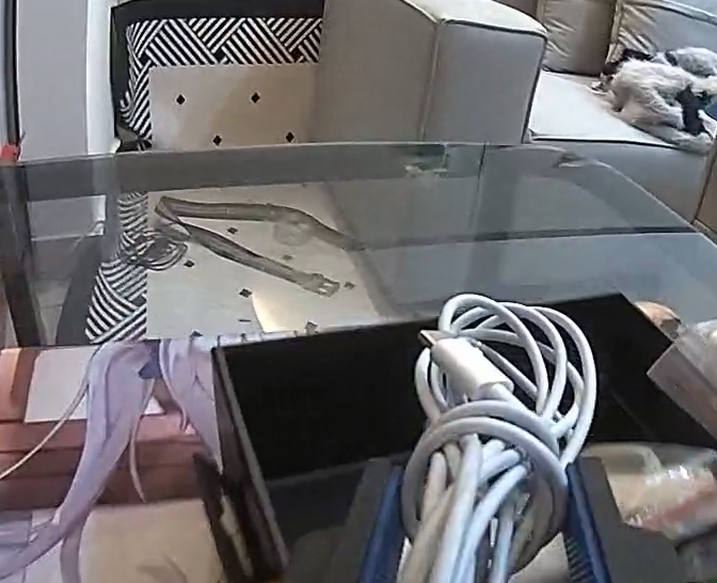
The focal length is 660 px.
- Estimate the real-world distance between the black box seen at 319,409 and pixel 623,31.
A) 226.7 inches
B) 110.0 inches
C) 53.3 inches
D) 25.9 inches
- C
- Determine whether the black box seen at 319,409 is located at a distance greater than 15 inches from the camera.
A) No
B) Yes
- A
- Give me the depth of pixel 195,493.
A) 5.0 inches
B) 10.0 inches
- B
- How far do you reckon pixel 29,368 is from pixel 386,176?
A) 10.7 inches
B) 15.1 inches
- B
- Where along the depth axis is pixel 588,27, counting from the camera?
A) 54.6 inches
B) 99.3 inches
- A
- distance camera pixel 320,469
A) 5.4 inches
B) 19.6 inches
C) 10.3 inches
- C
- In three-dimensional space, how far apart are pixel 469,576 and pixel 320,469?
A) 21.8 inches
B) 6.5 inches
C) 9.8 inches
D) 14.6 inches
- B
